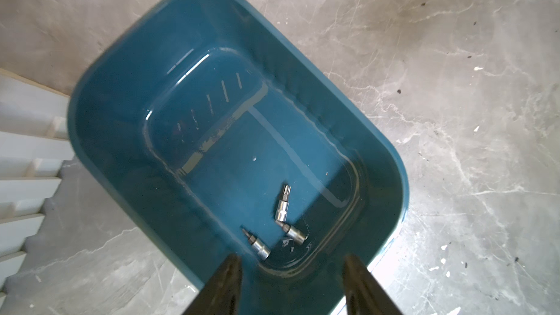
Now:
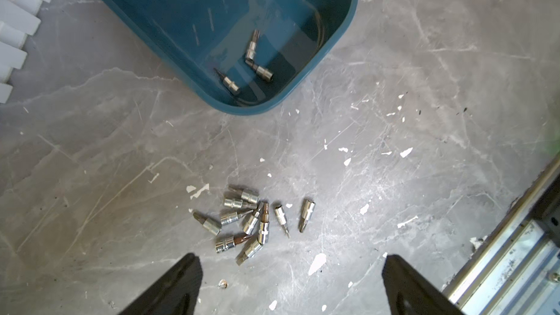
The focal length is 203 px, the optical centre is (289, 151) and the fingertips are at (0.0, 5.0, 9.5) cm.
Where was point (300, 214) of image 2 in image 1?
out of view
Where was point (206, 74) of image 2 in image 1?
[231, 235]
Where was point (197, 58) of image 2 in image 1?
[220, 214]
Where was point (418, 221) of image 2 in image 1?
out of view
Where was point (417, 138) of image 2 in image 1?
[464, 295]
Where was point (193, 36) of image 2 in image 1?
[218, 183]
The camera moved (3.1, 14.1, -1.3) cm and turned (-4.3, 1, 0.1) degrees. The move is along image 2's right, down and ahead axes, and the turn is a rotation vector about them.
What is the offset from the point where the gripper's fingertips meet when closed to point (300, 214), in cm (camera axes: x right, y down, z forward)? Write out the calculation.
Same point in image 1: out of view, so can't triangulate
Depth by eye ≈ 22.8 cm
Right of the camera ≈ 1.3 cm
Down from the camera ≈ 6.7 cm
From the fingertips = (right, down, depth) - fingertips = (1.3, 6.7, 22.8) - (0.0, 5.0, 9.5) = (1.3, 1.7, 13.3) cm
Would closing now pinch that exact spot? no
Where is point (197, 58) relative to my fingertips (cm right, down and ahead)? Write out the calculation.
Same point in image 1: (220, 214)
Lens distortion: small
With the camera's turn undone = (220, 214) rotated by (4.3, -1, -0.1) degrees = (218, 198)
Parallax in y = 198 - 58 = 140 px
Pixels from centre = 198 - 151 = 47 px
Depth = (focal length × move down - pixels from centre × move ahead) / parallax = (203 × 14.1 - 47 × (-1.3)) / 140 = (2862.3 - (-61.1)) / 140 = 2923.4 / 140 = 20.9 cm
Right of the camera ≈ -9.5 cm
Down from the camera ≈ -8.9 cm
From the fingertips = (right, down, depth) - fingertips = (-9.5, -8.9, 20.9) - (0.0, 5.0, 9.5) = (-9.5, -13.9, 11.4) cm
Would closing now pinch that exact spot? no
